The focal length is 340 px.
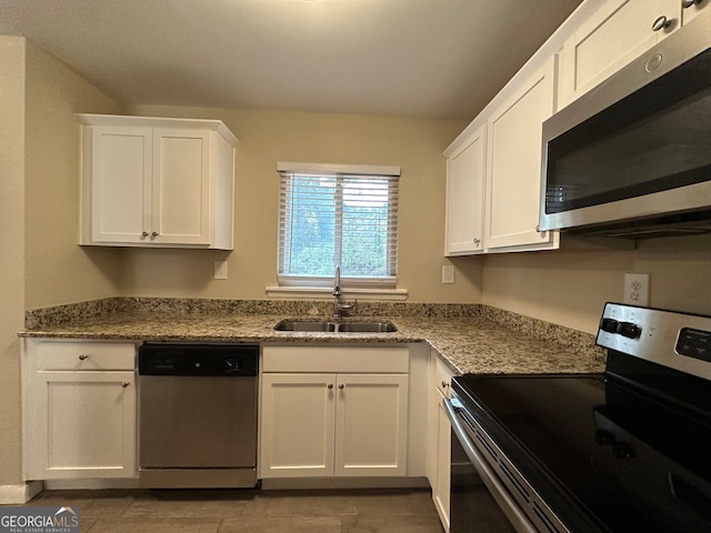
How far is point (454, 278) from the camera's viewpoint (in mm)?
2496

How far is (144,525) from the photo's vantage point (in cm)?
163

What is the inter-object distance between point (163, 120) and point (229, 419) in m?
1.72

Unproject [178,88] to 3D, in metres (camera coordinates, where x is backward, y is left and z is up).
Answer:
(-2.13, 1.10, 1.10)

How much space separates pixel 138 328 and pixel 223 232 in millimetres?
759

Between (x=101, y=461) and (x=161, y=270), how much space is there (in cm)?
116

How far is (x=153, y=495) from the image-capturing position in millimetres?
1829

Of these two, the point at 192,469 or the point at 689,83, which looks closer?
the point at 689,83

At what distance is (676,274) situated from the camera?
3.57 feet

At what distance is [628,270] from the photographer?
1265mm

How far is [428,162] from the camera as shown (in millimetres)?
2469

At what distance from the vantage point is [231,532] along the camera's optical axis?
1.59 m

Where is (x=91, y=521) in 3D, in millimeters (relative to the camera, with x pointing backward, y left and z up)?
(-1652, 1267, -1224)

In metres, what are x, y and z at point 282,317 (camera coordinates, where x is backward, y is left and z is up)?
(-2.35, 0.50, -0.35)

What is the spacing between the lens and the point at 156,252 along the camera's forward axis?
93.7 inches

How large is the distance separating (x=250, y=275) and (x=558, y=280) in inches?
74.0

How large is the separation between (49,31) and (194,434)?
208 centimetres

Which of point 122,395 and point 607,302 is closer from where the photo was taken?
point 607,302

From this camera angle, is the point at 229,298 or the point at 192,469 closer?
the point at 192,469

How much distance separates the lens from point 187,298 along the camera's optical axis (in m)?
2.39

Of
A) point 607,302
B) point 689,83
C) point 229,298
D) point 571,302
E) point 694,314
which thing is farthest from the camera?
point 229,298

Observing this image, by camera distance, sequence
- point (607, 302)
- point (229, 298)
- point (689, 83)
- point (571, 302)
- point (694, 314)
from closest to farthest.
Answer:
point (689, 83)
point (694, 314)
point (607, 302)
point (571, 302)
point (229, 298)

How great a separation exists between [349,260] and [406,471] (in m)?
1.34
